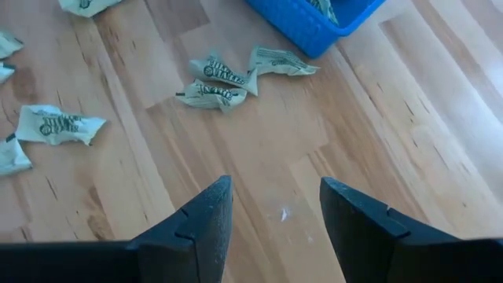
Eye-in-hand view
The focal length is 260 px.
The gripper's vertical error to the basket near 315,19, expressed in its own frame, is 7.4 cm up.
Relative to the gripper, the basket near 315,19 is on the right.
